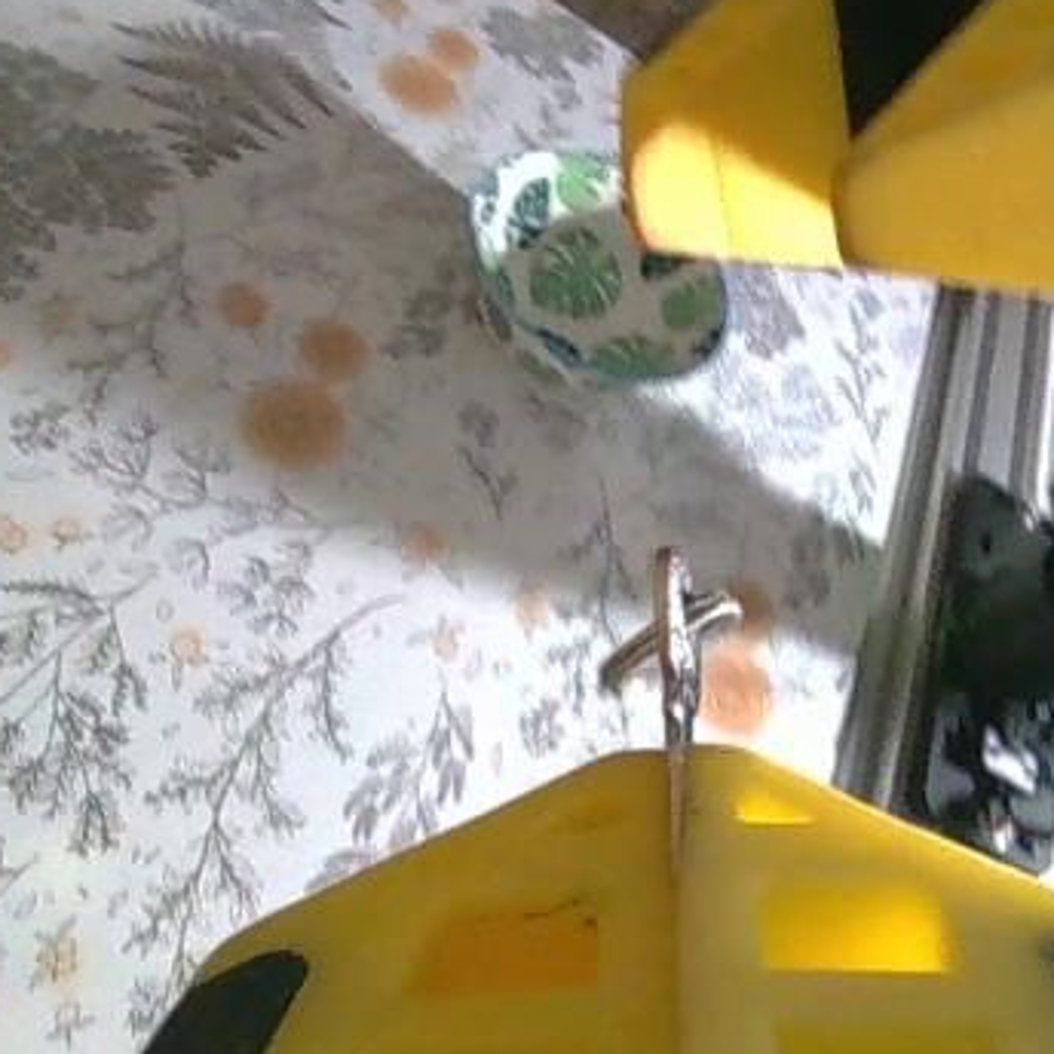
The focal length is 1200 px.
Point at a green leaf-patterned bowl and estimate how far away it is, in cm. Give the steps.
Pixel: (589, 310)
Edges: (485, 178), (678, 376)
Span in pixels = sqrt((678 - 485)^2 + (376 - 178)^2) = 277 px
True span: about 11.7 cm
Depth = focal length * true span / span in pixels = 1200 * 11.7 / 277 = 50.7 cm
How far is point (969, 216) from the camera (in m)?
0.156
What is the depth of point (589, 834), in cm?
7.7
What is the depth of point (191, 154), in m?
0.503
